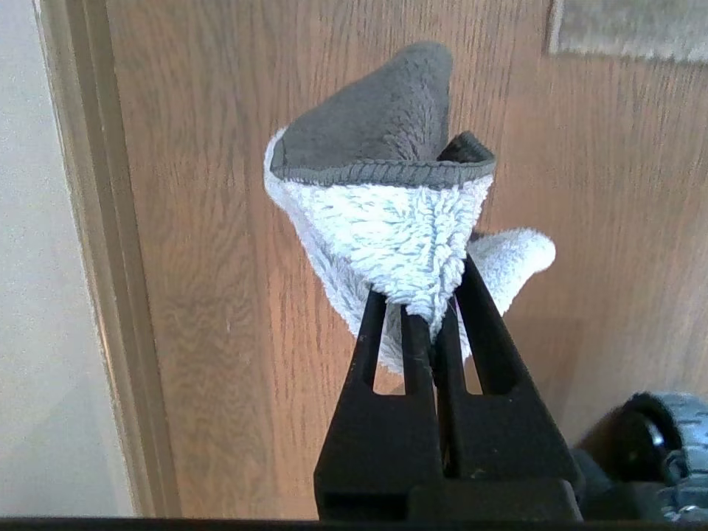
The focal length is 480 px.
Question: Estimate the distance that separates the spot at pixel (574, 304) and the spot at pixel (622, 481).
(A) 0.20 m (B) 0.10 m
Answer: A

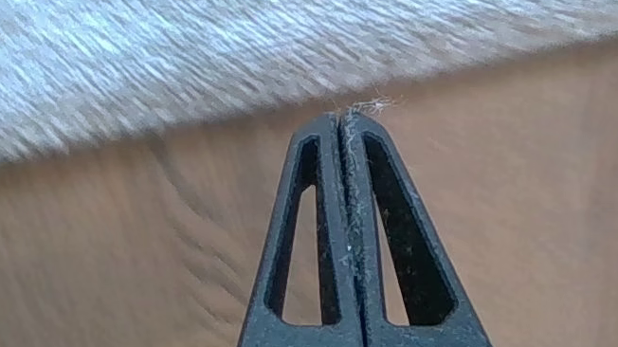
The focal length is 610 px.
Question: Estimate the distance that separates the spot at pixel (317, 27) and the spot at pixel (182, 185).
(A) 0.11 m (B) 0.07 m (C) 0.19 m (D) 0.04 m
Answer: A

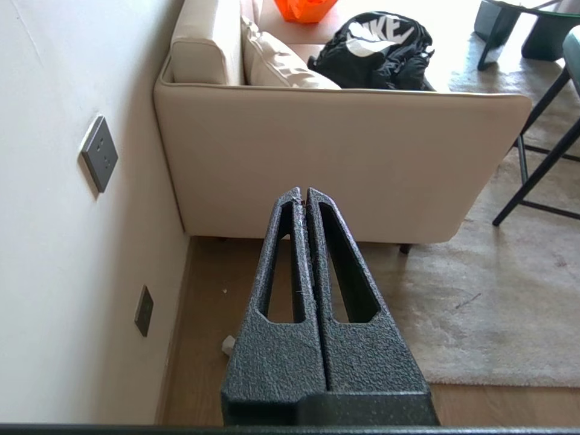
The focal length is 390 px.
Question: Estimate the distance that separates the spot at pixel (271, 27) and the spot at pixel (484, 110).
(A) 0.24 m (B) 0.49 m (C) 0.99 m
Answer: C

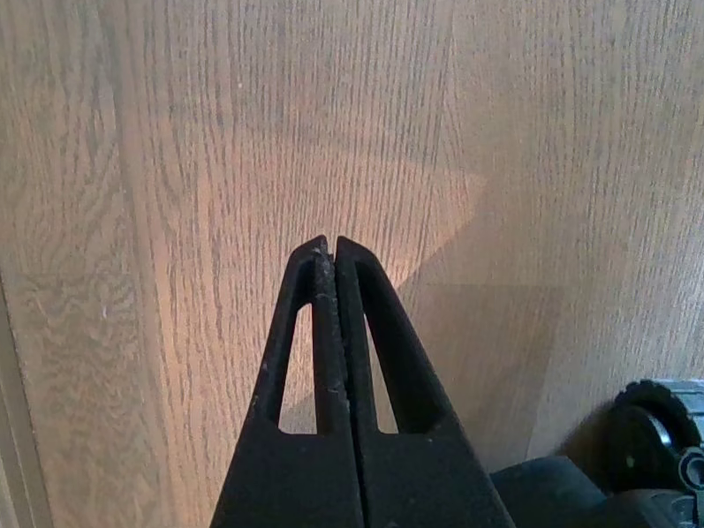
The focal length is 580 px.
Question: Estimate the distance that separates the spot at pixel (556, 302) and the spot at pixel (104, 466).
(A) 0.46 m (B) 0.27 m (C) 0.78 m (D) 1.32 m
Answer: A

